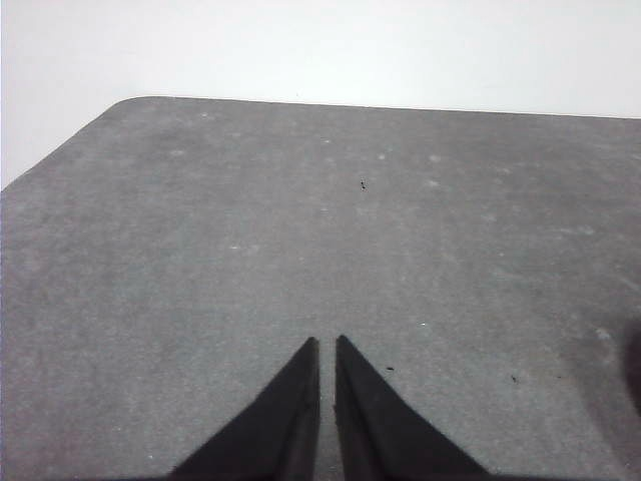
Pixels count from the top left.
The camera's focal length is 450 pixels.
Find the depth of the spot at (495, 442). (Unit: metres) Answer in a sentence.
The range from the camera to the spot at (495, 442) is 0.234 metres.
How far away from the viewer does the spot at (208, 82) sit, in metres? Answer in a sentence.
The spot at (208, 82) sits 0.679 metres from the camera.
What's the camera's distance to the spot at (17, 133), in metres? Answer in a sentence.
The depth of the spot at (17, 133) is 0.711 metres.
